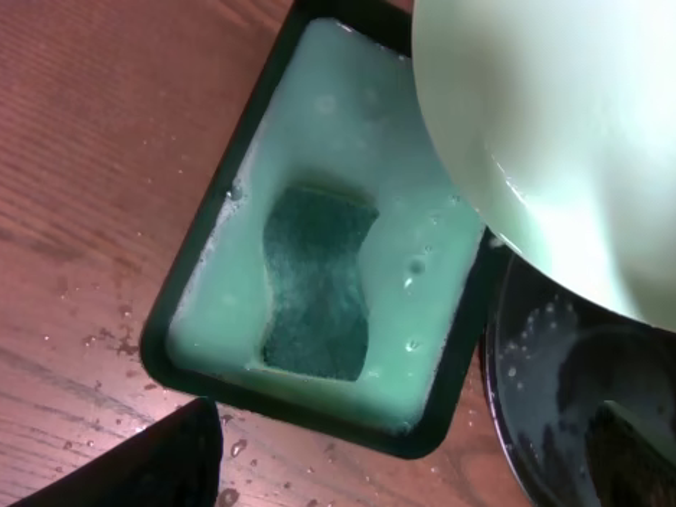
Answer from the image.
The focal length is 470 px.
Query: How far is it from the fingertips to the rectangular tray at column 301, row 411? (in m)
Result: 0.224m
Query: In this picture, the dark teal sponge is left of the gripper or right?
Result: Left
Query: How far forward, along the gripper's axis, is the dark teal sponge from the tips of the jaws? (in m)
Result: 0.198m
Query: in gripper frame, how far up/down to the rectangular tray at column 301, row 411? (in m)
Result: 0.147m down
